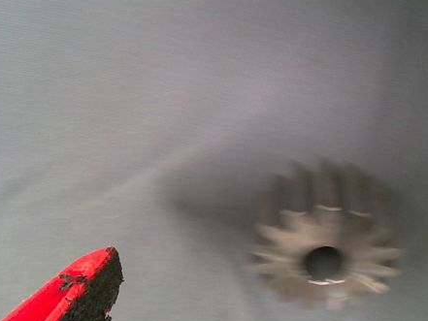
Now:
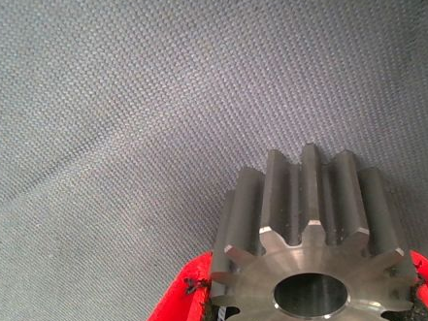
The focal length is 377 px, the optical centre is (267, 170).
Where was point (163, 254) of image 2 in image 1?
[206, 243]
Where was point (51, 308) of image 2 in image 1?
hidden
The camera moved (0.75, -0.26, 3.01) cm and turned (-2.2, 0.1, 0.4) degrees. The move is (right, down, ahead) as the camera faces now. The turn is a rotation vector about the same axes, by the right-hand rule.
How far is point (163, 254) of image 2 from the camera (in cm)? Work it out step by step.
Match in image 1: (206, 243)
Lens distortion: small
Corrected for the turn = (206, 243) rotated by (2.2, -0.1, -0.4) degrees = (206, 229)
Parallax in x = 206 - 163 = 43 px
Pixels from centre = 206 - 267 = -61 px
Depth = (focal length * move right - pixels from centre * move ahead) / parallax = (377 * 0.75 - (-61) * 3.01) / 43 = (282.75 - (-183.61)) / 43 = 466.36 / 43 = 10.8 cm
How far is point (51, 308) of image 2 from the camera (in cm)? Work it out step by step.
Match in image 1: hidden, so can't triangulate
Estimated depth: about 12.3 cm
